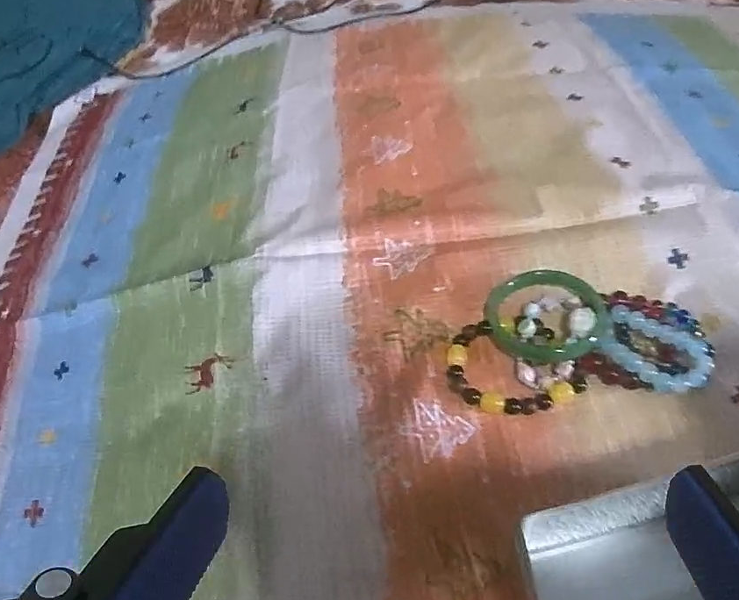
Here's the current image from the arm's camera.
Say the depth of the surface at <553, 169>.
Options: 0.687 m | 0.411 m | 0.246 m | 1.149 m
0.411 m
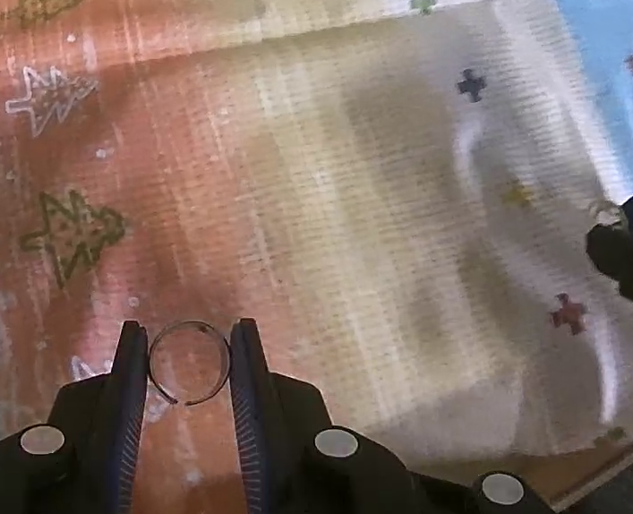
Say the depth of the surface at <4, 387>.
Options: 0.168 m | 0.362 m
0.168 m
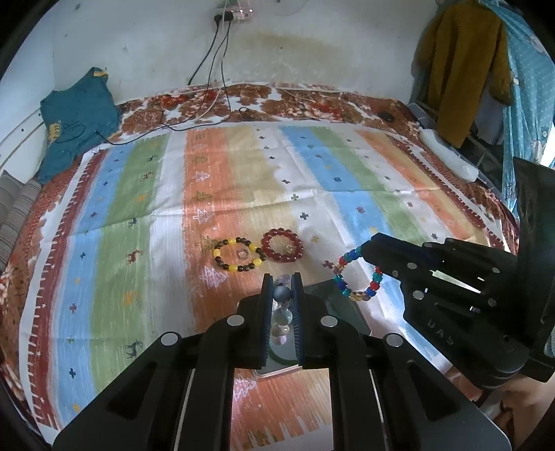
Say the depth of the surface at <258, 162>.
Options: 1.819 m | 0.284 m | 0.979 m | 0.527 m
0.527 m
